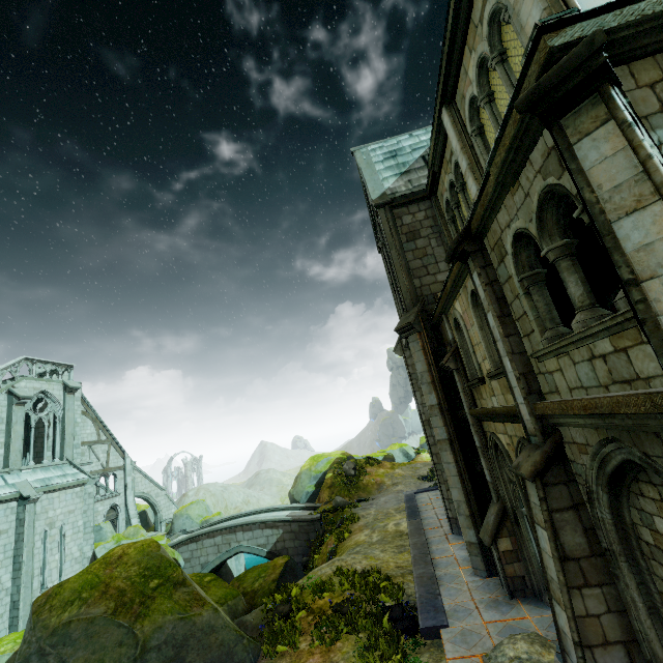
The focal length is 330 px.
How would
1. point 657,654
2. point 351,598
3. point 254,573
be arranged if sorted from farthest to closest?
point 254,573 > point 351,598 > point 657,654

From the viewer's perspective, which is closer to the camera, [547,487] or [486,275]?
[547,487]

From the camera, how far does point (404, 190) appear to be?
48.6 feet

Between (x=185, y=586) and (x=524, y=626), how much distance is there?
9.30m

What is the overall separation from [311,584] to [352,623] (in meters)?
2.98

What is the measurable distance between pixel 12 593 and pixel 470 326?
80.4 feet

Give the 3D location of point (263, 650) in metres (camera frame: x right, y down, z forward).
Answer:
(-1.93, 9.05, 9.41)

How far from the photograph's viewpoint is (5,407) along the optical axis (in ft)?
62.3

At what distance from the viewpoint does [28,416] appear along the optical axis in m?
22.4

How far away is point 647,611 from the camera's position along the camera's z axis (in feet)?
14.6

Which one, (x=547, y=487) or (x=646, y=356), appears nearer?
(x=646, y=356)

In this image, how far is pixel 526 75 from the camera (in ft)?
11.8

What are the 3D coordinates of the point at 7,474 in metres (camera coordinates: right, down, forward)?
(-17.47, 7.74, 17.89)

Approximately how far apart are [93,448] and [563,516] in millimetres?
32862

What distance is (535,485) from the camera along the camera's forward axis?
5.39 m

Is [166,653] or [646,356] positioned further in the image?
[166,653]

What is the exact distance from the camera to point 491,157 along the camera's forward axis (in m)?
4.78

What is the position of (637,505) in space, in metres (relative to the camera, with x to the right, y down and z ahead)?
(4.05, 2.29, 4.38)

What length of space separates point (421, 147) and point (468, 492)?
15.4 m

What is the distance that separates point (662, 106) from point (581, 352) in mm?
2663

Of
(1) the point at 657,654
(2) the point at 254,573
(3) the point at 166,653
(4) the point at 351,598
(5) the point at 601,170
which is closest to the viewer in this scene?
(5) the point at 601,170

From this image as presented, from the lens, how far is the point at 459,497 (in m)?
11.1

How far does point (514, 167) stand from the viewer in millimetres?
4621
